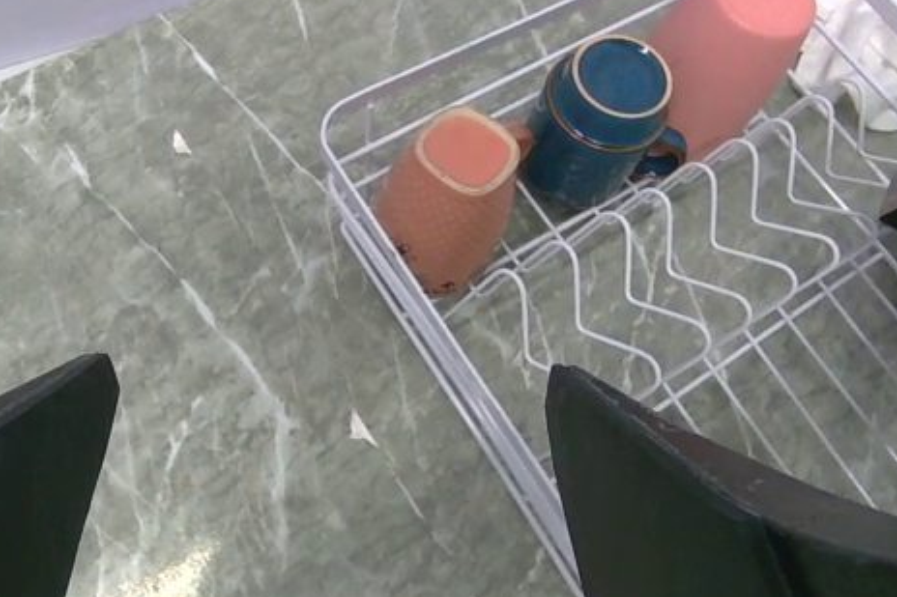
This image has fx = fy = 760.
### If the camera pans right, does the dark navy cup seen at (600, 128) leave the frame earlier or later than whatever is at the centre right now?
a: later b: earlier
a

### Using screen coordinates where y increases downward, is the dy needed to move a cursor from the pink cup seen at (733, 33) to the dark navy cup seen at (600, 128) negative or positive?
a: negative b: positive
b

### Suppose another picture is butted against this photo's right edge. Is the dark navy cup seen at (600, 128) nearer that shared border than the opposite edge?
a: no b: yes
b

